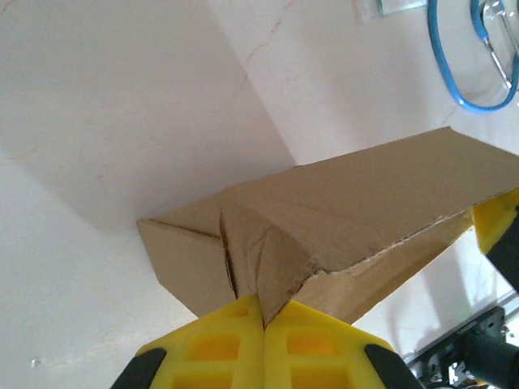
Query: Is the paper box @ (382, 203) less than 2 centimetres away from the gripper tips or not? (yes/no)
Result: no
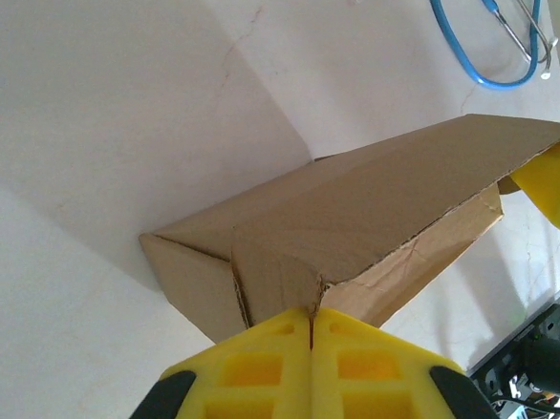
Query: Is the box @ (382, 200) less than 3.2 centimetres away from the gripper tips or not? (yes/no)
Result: no
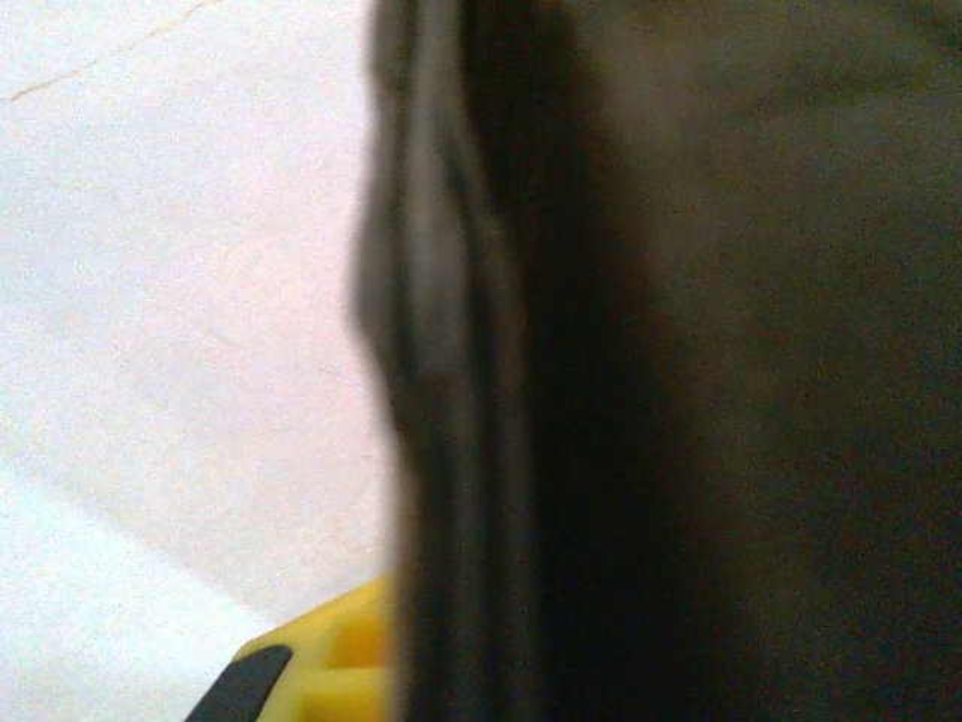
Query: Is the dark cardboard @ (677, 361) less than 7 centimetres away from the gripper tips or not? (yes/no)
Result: no
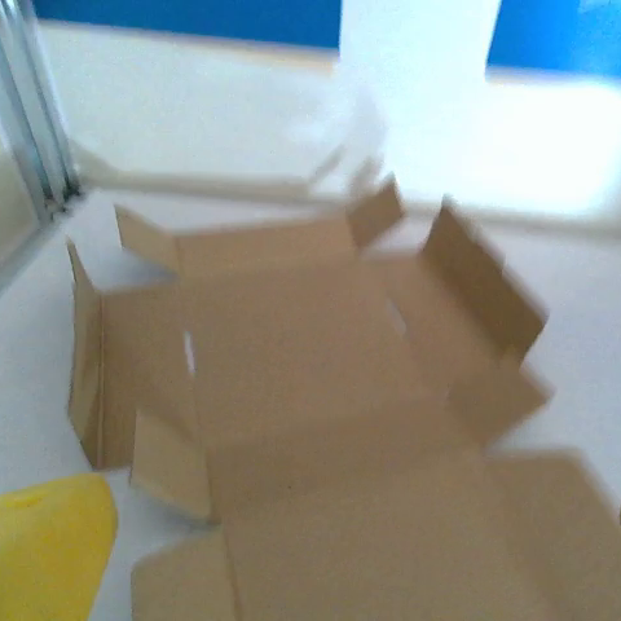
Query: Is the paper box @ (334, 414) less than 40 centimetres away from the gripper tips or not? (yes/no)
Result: yes
